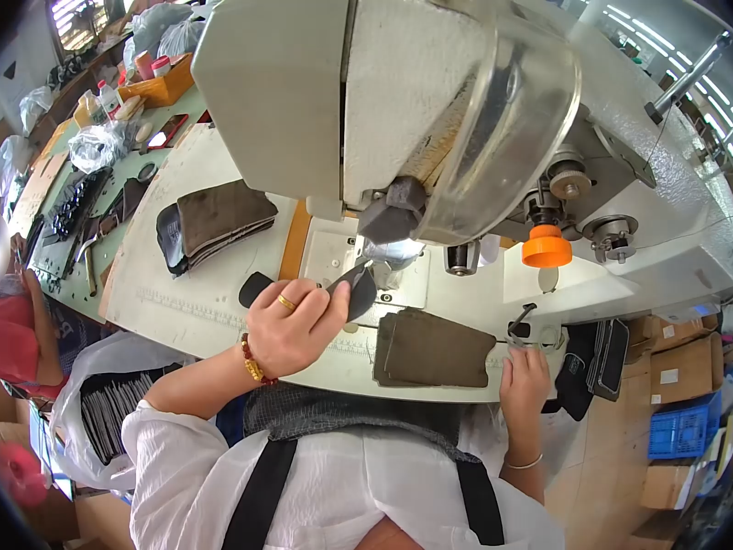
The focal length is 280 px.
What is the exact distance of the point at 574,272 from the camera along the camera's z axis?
0.288 meters

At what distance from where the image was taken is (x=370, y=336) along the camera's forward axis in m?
0.439

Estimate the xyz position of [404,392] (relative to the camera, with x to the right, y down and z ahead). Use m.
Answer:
(0.057, 0.183, 0.408)

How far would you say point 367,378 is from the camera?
1.356 feet

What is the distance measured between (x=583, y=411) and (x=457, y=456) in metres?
0.393

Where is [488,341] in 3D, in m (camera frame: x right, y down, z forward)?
(0.207, 0.115, 0.440)

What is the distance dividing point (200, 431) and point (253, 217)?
32.3cm

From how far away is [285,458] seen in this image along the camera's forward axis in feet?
0.746

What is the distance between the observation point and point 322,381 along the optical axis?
406 millimetres

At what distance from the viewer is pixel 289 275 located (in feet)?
1.478

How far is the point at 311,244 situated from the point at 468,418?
35.21 inches

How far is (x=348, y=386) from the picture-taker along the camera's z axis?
16.01 inches

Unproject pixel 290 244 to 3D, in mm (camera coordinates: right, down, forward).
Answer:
(-130, -51, 464)

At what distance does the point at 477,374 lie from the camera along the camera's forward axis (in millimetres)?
422

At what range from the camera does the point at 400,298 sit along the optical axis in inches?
17.72

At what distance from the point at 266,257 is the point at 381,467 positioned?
36.5 centimetres
